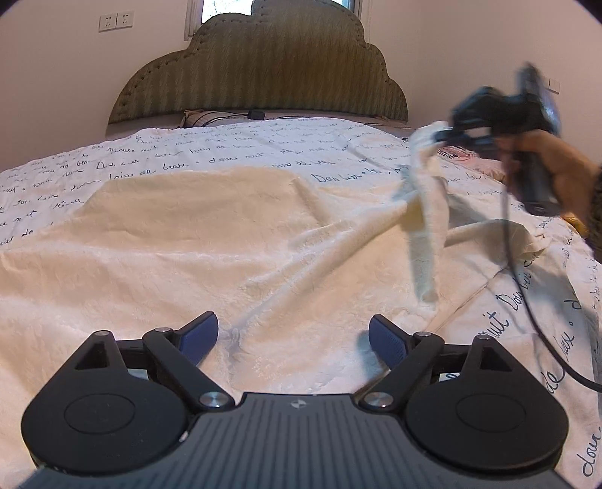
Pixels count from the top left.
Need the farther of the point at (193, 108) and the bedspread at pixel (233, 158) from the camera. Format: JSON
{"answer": "point at (193, 108)"}
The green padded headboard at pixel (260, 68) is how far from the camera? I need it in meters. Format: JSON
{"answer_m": 1.28}
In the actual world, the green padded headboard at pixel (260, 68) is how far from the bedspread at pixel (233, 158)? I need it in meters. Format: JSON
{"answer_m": 1.24}
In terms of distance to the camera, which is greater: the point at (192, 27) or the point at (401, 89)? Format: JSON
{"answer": "point at (401, 89)"}
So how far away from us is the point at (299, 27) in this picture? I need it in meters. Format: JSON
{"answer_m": 1.24}
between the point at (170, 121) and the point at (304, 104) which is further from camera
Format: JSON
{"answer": "point at (304, 104)"}
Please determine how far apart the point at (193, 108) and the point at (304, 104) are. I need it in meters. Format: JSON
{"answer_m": 0.68}
